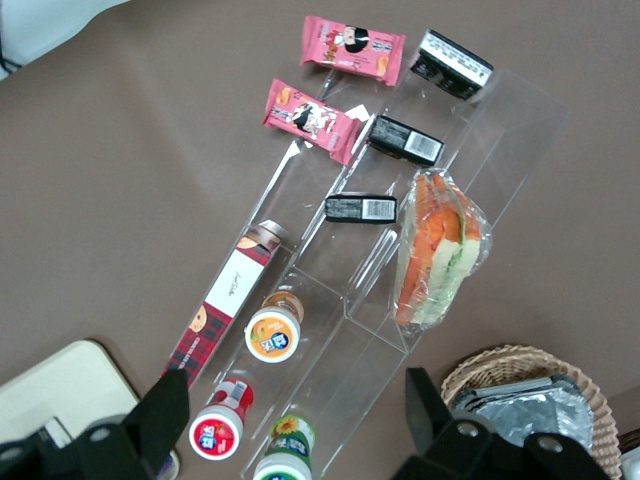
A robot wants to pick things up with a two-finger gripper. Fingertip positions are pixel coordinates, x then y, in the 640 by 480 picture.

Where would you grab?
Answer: [[246, 311], [307, 343]]

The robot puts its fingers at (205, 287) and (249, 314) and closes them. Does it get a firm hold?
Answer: No

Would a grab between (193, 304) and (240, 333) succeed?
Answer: Yes

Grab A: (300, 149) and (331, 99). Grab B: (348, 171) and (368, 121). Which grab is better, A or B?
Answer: A

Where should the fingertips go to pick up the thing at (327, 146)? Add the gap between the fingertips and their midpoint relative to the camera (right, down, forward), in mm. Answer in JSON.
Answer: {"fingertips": [[301, 148], [324, 98]], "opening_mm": 69, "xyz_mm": [-16, -150, 492]}

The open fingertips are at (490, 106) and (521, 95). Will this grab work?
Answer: No

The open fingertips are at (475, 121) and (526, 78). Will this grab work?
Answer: Yes

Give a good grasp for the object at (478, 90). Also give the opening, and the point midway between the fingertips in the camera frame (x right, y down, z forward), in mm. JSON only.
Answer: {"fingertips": [[473, 122], [518, 69]], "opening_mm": 69, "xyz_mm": [177, -149, 396]}

